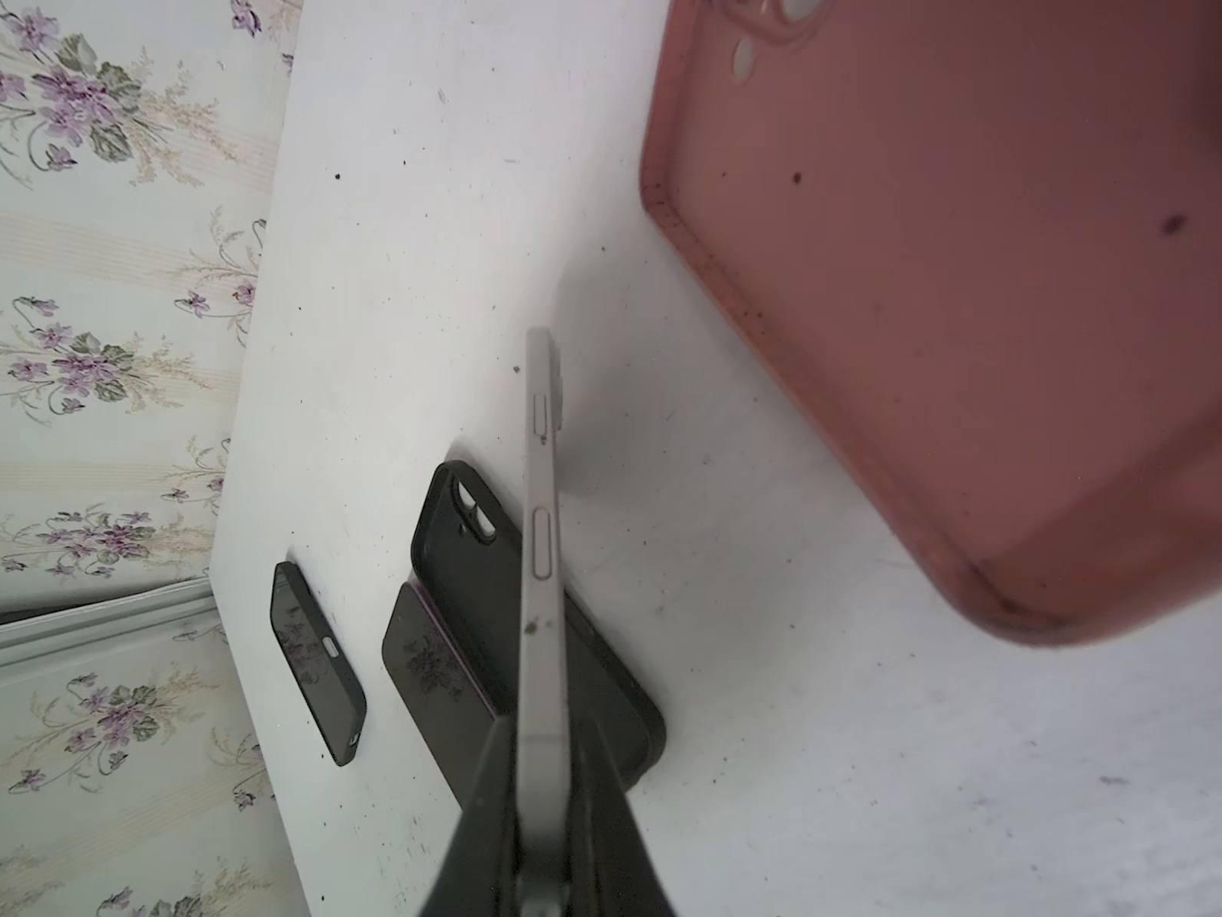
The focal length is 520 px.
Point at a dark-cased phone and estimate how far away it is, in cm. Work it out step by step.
Location: (325, 679)
Endpoints: (275, 570), (357, 744)
Size in pixels = sqrt((357 - 275)^2 + (744 - 570)^2) = 192 px
Actual size: about 15.4 cm
Distance = focal length * actual size / size in pixels = 520 * 15.4 / 192 = 41.7 cm
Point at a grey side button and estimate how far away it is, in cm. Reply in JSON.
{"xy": [539, 552], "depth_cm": 10.1}
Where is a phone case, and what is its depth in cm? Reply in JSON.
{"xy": [468, 562], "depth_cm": 25.5}
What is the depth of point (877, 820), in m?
0.139
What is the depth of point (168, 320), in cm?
46.0
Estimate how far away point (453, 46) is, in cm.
23.5
